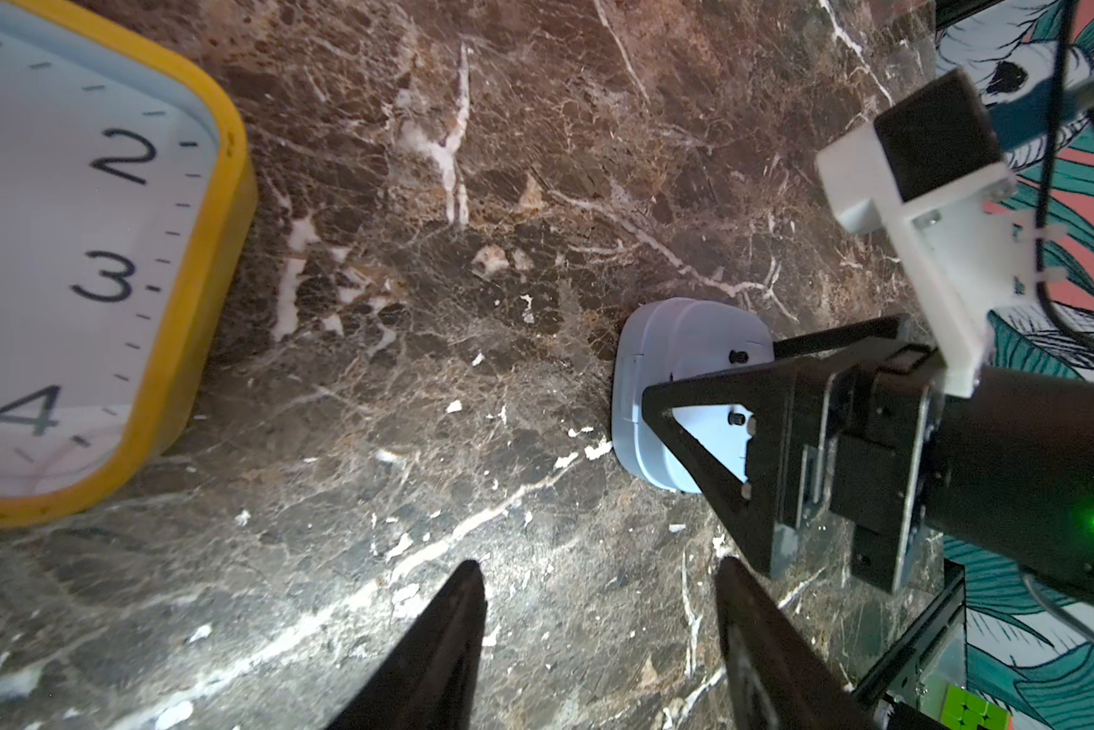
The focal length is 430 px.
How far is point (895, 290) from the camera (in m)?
0.464
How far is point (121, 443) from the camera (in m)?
0.089
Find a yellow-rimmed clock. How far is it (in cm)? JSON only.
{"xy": [98, 265], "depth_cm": 9.5}
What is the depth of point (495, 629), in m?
0.183
